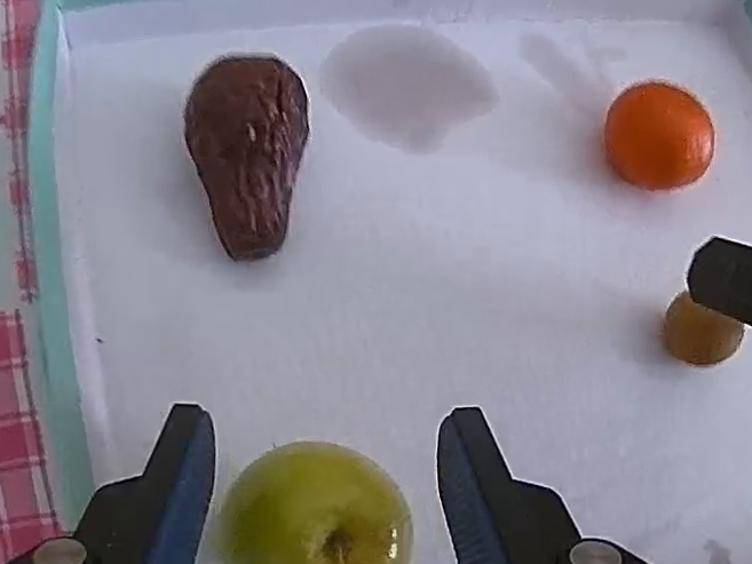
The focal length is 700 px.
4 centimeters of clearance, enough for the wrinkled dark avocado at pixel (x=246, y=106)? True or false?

True.

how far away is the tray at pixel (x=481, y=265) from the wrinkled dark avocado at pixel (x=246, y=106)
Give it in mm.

Best guess: 83 millimeters.

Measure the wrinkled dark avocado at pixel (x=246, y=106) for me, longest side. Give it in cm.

5.4 centimeters or so.

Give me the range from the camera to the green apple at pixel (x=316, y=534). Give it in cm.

The camera is 11.1 centimeters from the green apple at pixel (x=316, y=534).

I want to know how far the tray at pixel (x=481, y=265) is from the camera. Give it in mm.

205 millimeters.

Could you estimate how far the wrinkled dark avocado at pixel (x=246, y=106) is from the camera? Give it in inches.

The wrinkled dark avocado at pixel (x=246, y=106) sits about 7.1 inches away.

